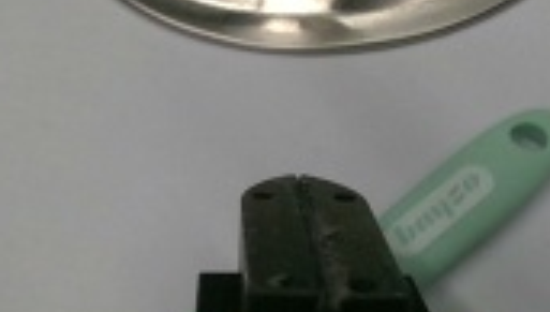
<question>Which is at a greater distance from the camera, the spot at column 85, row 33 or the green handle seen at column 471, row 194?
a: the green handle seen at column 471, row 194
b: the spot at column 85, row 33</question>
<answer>b</answer>
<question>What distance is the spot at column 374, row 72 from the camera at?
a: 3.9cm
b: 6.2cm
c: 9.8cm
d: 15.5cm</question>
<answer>d</answer>
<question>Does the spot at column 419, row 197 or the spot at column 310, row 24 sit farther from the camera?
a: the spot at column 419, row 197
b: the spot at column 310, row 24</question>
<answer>b</answer>
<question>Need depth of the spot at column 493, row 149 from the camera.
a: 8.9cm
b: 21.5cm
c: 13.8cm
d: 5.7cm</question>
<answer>c</answer>
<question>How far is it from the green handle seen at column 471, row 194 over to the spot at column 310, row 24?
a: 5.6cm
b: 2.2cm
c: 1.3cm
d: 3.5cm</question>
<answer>a</answer>
